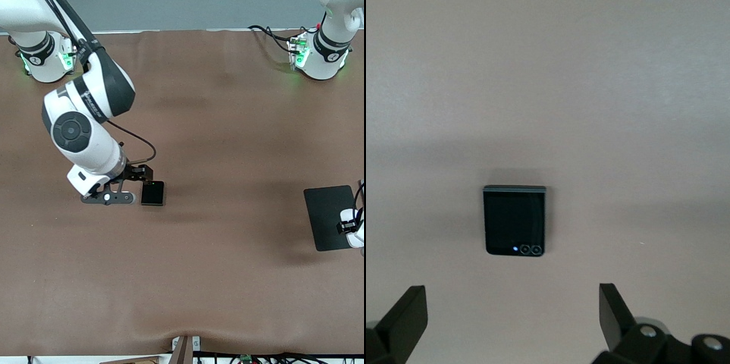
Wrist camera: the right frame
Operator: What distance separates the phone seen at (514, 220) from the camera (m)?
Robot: Maybe 0.333 metres.
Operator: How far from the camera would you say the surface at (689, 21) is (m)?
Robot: I'd estimate 0.294 metres.
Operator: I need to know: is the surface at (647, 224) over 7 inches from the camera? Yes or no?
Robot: Yes.
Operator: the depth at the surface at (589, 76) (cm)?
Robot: Approximately 30.9 centimetres.
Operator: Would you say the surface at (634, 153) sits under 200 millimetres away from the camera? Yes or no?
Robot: No.
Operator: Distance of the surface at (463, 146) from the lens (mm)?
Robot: Approximately 330 millimetres.
